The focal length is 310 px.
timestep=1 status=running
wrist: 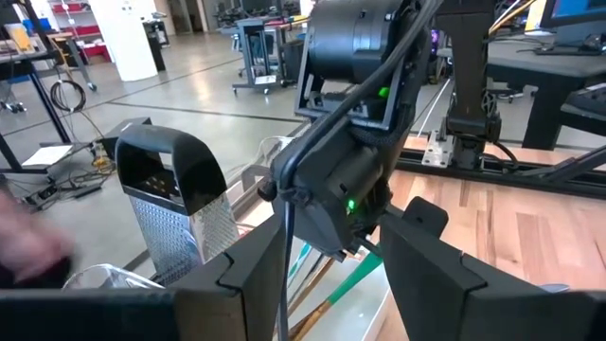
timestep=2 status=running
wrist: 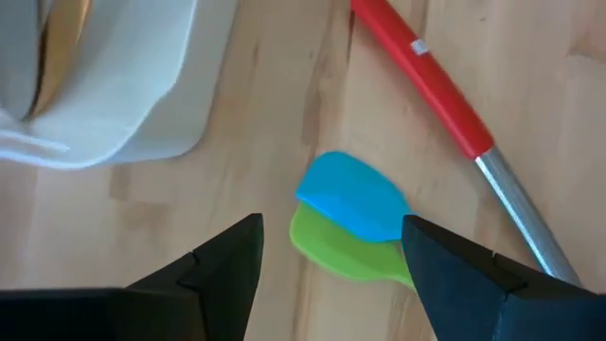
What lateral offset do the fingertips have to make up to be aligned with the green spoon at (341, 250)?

right 1.0 centimeters

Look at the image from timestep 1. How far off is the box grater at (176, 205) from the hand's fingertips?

22.8 centimeters

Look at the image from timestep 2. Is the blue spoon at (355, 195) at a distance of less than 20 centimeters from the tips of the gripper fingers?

yes

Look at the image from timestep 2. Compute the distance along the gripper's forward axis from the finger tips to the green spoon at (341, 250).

5.3 centimeters

